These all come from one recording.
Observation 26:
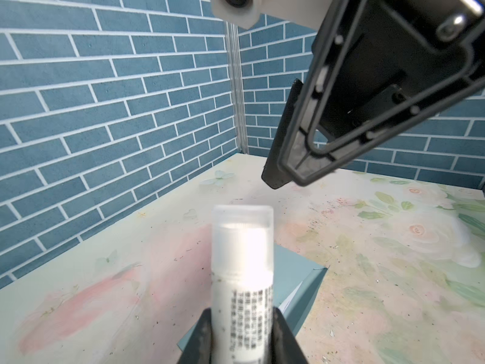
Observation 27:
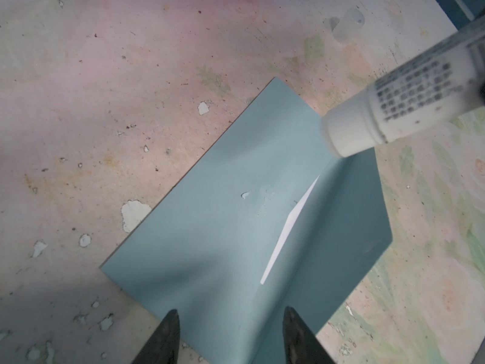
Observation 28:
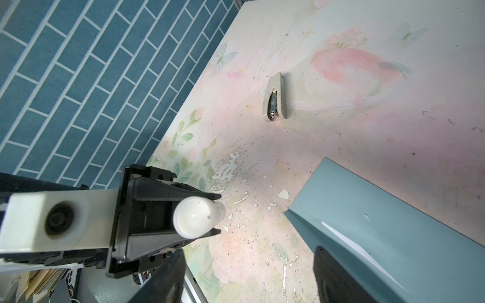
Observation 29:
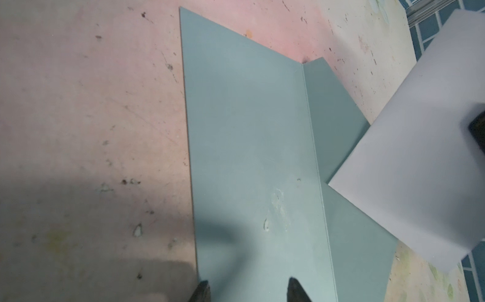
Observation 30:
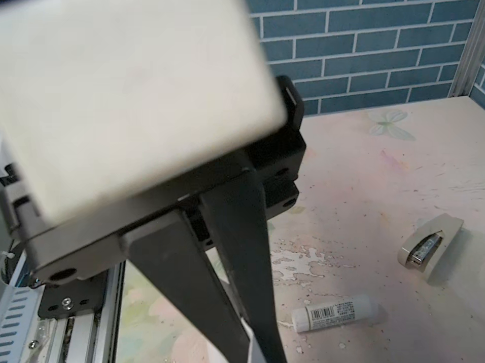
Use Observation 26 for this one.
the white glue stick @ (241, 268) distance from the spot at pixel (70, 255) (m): 0.53
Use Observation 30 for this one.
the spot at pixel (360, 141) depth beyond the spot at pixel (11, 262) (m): 0.15
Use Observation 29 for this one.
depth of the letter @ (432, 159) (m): 0.13
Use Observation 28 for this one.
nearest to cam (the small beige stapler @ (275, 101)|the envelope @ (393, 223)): envelope
